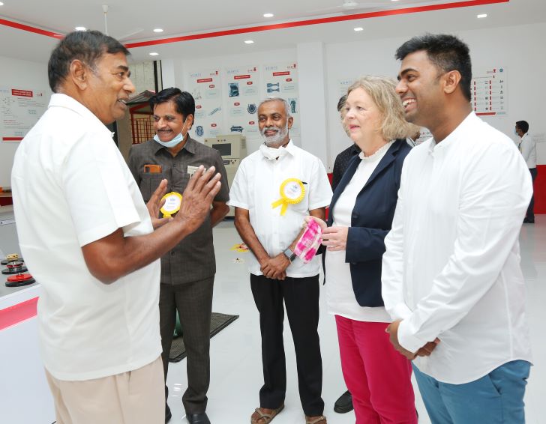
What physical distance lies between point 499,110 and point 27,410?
8901mm

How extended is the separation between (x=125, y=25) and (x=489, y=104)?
6.61m

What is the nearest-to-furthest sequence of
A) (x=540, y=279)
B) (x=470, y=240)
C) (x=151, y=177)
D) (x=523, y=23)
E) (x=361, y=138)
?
(x=470, y=240) < (x=361, y=138) < (x=151, y=177) < (x=540, y=279) < (x=523, y=23)

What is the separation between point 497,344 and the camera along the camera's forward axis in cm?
122

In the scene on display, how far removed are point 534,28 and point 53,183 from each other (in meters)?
9.47

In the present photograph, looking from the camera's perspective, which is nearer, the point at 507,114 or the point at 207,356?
the point at 207,356

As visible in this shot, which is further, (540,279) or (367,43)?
(367,43)

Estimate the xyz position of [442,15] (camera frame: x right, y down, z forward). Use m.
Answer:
(2.73, -3.16, 7.49)

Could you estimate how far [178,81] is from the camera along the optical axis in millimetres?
10000

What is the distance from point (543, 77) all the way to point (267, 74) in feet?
16.9

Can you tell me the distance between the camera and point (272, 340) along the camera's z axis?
8.39 feet

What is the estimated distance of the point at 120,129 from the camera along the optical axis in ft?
31.3

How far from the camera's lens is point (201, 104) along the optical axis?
32.9ft

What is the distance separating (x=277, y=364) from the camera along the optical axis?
2.59 meters

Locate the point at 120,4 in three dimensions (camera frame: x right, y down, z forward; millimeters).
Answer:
(-2114, -2883, 6465)

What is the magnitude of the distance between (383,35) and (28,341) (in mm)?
8240

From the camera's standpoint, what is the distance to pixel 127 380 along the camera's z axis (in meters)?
1.33

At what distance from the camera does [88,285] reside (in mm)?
1253

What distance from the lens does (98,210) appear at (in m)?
1.17

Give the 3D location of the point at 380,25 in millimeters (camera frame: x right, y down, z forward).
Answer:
(1822, -3169, 7902)

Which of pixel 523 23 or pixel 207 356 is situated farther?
pixel 523 23

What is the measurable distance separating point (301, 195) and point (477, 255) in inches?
54.8

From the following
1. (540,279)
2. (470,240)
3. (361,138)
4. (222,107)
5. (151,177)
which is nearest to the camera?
(470,240)
